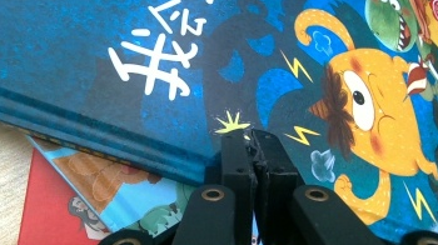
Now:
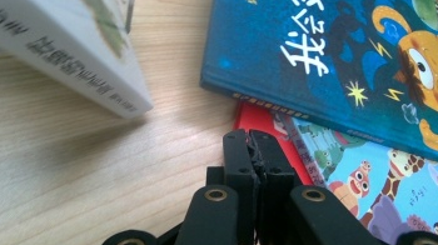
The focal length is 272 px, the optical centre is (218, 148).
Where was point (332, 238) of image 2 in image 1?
on the gripper
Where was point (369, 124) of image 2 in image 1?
hidden
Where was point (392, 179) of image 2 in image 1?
hidden
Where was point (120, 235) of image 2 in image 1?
on the gripper
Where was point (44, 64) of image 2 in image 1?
out of view
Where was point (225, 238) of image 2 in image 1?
on the gripper
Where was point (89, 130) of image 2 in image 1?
out of view
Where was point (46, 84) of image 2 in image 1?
out of view
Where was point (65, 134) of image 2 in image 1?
out of view
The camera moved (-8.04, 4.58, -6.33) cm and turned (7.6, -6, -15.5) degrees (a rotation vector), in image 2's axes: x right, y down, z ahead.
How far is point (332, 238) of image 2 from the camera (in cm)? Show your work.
Same point in image 1: it moves with the camera, so can't triangulate
Depth by eye ≈ 5.7 cm
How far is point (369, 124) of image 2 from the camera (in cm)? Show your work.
Same point in image 1: hidden, so can't triangulate
Depth by eye ≈ 16.9 cm
